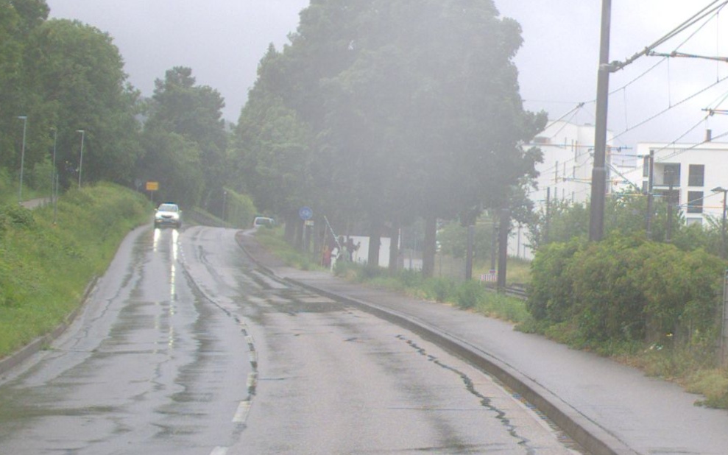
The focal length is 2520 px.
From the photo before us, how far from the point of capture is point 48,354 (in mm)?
35177

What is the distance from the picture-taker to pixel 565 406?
24916 millimetres

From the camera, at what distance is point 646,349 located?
33.6 metres

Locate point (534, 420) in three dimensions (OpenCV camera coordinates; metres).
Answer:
(1.62, 1.83, 24.00)

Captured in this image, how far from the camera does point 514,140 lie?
75.9 metres

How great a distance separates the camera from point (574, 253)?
43.9 m

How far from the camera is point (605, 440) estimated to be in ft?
68.0

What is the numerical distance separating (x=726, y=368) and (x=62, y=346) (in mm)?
12845

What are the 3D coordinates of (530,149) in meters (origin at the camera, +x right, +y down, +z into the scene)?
(5.01, -2.34, 75.81)

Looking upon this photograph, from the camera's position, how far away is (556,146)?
247 ft

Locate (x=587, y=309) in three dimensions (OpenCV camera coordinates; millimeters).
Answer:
(3687, 1346, 41560)

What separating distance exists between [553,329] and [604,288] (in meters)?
4.85

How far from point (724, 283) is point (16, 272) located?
53.0ft

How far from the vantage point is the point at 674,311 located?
32097 millimetres

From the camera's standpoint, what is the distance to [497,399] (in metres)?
27.1
